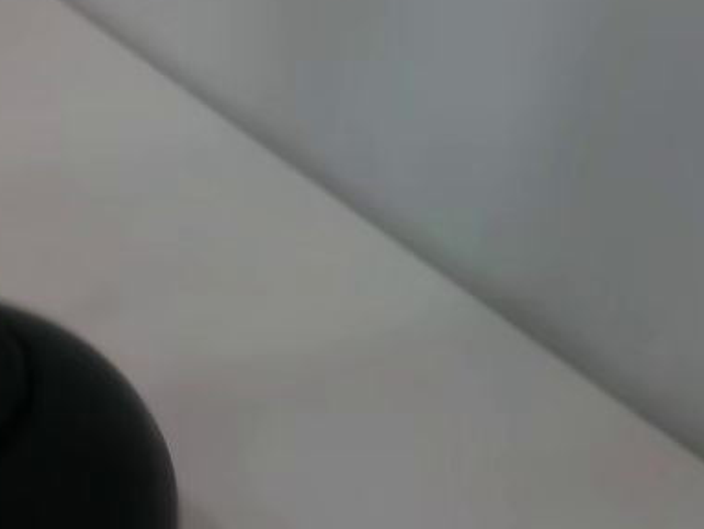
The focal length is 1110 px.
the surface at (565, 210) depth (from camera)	39.5 cm.
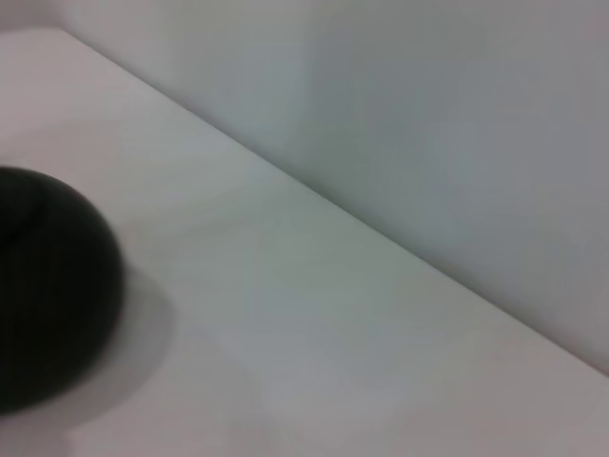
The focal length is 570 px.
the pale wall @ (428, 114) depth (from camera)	33.6 cm.
